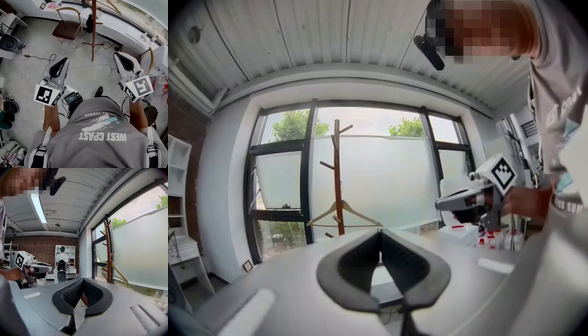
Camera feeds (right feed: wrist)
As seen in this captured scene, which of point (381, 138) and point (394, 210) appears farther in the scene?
point (381, 138)

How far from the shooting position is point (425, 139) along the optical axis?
160.8cm

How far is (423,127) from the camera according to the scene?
1683mm

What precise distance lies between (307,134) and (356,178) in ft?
2.722

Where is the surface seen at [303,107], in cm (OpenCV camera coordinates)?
(-109.0, -89.2, 134.0)

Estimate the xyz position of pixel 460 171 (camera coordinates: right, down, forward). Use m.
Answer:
(1.490, 0.058, 1.724)

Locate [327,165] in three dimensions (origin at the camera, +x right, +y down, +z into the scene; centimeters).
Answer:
(-28.3, -1.6, 58.7)

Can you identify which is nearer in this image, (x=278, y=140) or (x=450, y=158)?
(x=278, y=140)

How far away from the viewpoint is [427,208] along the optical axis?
4.570 ft

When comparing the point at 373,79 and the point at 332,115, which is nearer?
the point at 373,79

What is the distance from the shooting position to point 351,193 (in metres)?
1.257

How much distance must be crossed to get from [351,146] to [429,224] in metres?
1.520

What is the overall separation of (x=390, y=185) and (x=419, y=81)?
1.531 meters

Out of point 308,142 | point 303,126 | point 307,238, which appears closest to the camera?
point 307,238

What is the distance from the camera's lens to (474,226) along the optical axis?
761 millimetres

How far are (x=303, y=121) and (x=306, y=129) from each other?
0.285m

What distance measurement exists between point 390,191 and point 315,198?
0.911 meters

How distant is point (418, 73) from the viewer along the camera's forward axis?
1372mm

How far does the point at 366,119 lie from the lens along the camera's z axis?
154.8cm

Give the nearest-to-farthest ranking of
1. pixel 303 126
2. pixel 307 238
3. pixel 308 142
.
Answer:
pixel 307 238 < pixel 308 142 < pixel 303 126

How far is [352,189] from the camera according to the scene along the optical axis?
49.98 inches

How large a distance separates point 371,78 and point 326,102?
0.726 meters

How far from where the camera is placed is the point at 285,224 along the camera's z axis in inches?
40.26
